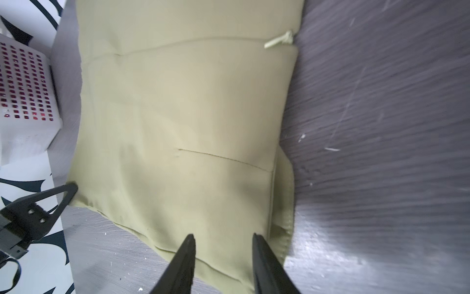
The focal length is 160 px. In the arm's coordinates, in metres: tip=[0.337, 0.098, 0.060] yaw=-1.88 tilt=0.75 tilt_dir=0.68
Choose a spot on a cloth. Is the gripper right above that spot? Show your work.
Cloth: pixel (182, 166)
Spot straight below the gripper: (249, 219)
Error right in the picture: about -0.059 m
Error up in the picture: about 0.031 m
Picture right, in the arm's axes = (cos(yaw), sin(yaw)) = (cos(-1.88), sin(-1.88)) = (-0.304, -0.953)
Picture up, in the arm's axes = (-sin(yaw), cos(yaw)) = (0.953, -0.304)
Move = error right * picture right + error up * picture up = -0.059 * (-0.304, -0.953) + 0.031 * (0.953, -0.304) = (0.047, 0.047) m
Target = tip + move = (0.337, 0.098) + (0.047, 0.047) = (0.384, 0.145) m
Length of the move = sqrt(0.047^2 + 0.047^2) = 0.066 m
Lined up (within 0.02 m)? 0.066 >= 0.02, so no
